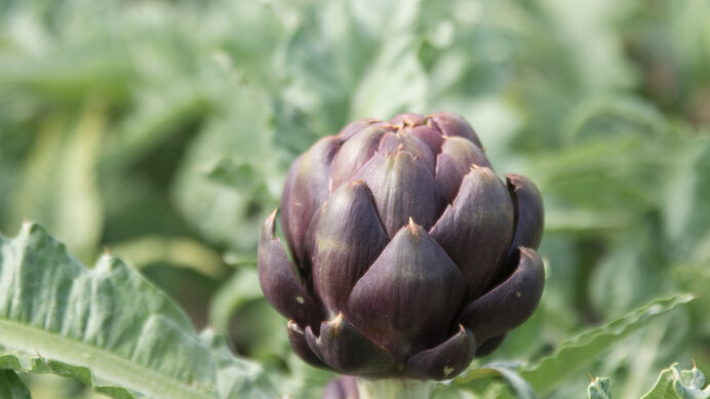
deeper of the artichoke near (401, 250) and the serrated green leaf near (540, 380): The serrated green leaf.
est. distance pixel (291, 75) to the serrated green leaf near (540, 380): 17.4 centimetres.
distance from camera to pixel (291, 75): 68.4 centimetres.
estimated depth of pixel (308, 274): 53.0 centimetres.
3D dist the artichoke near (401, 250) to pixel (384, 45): 22.4 centimetres.
